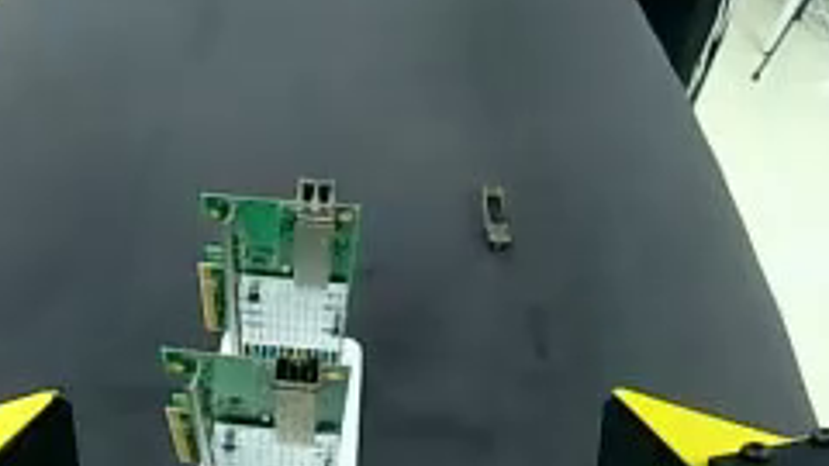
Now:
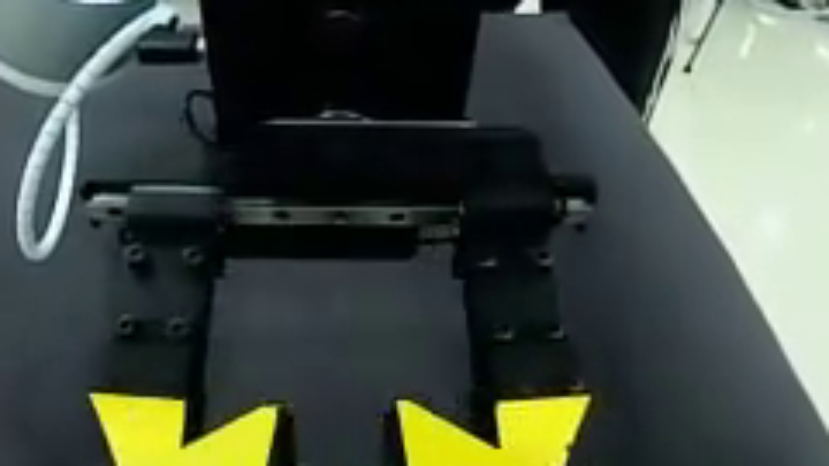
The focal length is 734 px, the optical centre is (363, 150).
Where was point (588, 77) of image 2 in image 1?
[613, 3]
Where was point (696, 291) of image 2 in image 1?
[676, 185]
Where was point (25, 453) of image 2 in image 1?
[76, 213]
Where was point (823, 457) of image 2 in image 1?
[770, 342]
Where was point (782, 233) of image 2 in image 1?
[820, 243]
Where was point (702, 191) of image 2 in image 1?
[749, 192]
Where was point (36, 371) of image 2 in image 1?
[99, 155]
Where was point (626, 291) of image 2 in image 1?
[613, 172]
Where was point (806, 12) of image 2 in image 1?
out of view
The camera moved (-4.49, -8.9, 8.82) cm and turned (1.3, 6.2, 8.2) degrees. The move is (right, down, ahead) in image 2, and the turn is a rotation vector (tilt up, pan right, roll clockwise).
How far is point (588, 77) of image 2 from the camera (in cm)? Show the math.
In image 1: (613, 3)
Lens distortion: too large to triangulate
Depth ~ 66.0 cm
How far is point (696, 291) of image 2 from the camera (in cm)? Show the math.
In image 1: (676, 185)
Lens distortion: too large to triangulate
Depth ~ 46.3 cm
